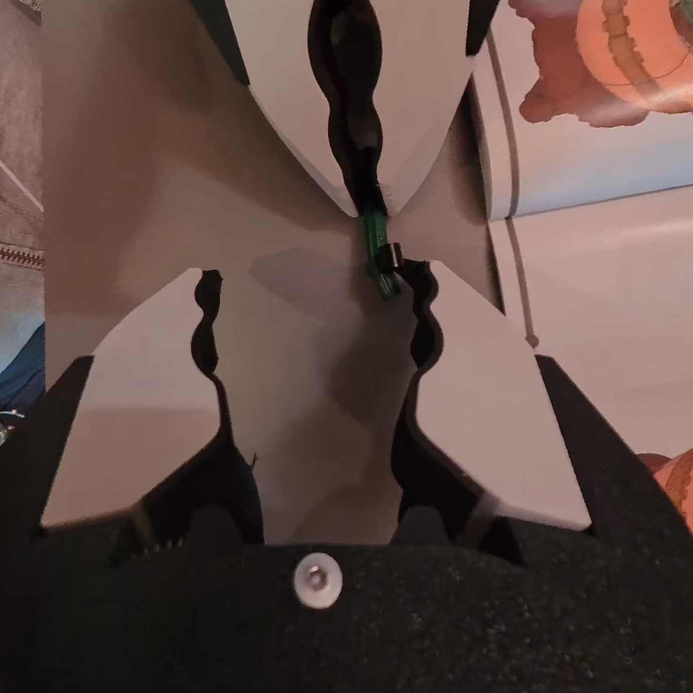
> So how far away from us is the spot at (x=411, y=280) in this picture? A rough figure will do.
14 cm
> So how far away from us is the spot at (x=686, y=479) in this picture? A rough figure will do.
15 cm
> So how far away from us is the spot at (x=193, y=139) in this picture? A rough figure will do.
15 cm
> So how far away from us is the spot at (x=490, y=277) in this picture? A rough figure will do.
15 cm
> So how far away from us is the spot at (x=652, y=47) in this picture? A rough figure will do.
12 cm
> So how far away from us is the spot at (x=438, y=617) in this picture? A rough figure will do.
5 cm
